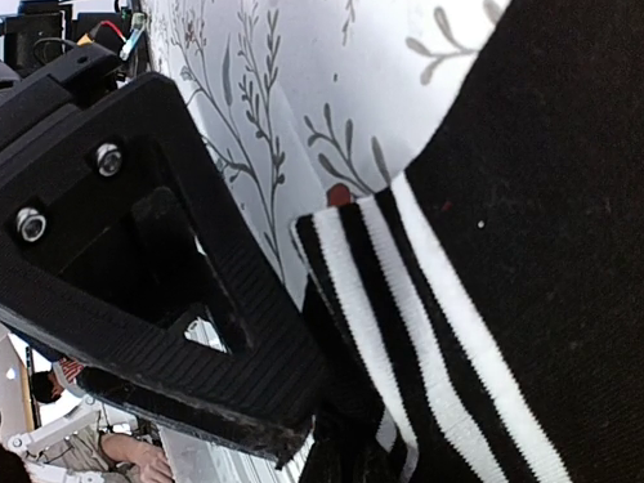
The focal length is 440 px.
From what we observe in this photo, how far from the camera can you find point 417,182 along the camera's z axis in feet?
0.239

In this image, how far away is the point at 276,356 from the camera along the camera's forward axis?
76 mm

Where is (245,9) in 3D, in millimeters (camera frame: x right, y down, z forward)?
(-28, -82, 139)

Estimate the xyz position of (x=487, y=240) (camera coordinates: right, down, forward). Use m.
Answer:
(0.025, 0.000, 0.063)

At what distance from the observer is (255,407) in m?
0.071

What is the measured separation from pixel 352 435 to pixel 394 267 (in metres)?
0.039

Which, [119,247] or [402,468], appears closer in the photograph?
[402,468]

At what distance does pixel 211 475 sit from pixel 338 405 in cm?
23.8

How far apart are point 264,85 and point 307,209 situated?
0.045 m

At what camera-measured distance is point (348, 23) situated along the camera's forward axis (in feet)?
0.292

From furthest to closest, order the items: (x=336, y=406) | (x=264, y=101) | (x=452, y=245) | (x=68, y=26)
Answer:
1. (x=68, y=26)
2. (x=264, y=101)
3. (x=336, y=406)
4. (x=452, y=245)

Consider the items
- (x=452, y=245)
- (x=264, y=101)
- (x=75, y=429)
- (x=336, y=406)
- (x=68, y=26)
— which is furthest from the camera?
(x=75, y=429)

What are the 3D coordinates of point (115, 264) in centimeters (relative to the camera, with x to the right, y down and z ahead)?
(-5.2, 0.6, 10.3)

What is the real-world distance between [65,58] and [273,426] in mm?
100

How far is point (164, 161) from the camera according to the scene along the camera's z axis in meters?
0.087

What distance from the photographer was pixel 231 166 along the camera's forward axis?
0.530 feet

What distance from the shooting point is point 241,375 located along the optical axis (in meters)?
0.073

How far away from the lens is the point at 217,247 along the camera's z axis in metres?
0.082

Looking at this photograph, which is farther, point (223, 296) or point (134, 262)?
point (134, 262)

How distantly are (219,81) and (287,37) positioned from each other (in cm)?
6.2

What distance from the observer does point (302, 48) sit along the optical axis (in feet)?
0.352

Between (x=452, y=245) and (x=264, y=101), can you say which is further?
(x=264, y=101)

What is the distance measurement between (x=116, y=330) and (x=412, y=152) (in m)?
0.061
